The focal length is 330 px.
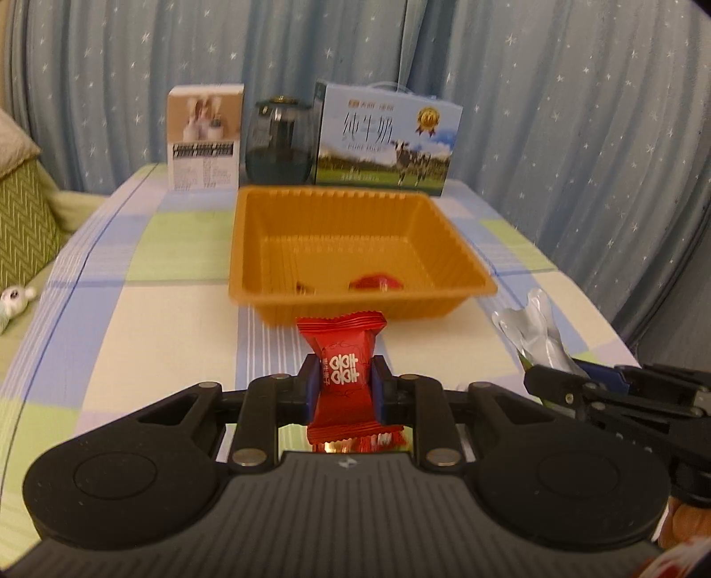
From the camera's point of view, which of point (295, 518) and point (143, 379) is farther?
point (143, 379)

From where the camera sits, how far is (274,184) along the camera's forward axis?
570mm

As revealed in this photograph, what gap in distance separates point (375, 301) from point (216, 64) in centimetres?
81.2

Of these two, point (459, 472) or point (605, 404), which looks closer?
point (459, 472)

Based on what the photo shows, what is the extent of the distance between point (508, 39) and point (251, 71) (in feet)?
2.21

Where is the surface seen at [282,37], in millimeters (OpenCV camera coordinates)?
(-161, -611, 654)

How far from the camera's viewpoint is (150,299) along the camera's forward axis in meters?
0.33

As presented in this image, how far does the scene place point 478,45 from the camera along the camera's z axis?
0.62 m

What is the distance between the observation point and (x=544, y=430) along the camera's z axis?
0.06 metres

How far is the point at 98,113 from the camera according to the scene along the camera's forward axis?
0.78 meters

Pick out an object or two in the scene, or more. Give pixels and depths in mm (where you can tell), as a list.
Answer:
- orange tray [360, 305]
- pouch [536, 334]: 184 mm
- blue milk carton [385, 142]: 582 mm
- white box [205, 138]: 497 mm
- dark glass jar [278, 145]
- red candy packet [345, 374]: 141 mm

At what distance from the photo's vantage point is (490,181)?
83.6 centimetres

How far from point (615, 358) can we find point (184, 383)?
53.7 cm

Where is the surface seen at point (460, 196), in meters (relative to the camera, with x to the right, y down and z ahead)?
(0.258, -0.195, 0.711)

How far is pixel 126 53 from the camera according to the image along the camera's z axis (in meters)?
0.65

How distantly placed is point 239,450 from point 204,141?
0.56m

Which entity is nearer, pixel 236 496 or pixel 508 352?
pixel 236 496

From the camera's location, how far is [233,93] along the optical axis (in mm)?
466
